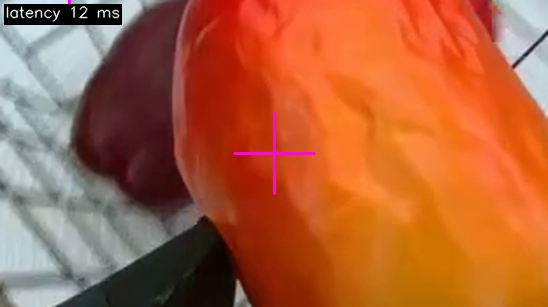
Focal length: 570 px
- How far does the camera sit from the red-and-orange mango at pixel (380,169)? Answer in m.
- 0.071 m.
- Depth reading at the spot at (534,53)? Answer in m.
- 0.268 m.
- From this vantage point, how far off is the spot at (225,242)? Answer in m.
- 0.093 m.
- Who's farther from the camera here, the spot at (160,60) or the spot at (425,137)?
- The spot at (160,60).
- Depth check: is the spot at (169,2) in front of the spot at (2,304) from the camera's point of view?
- No.
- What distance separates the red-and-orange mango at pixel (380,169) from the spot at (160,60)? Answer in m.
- 0.139 m.
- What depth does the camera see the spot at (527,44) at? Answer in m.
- 0.269 m.
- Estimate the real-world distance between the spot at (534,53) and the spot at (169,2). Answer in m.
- 0.178 m.
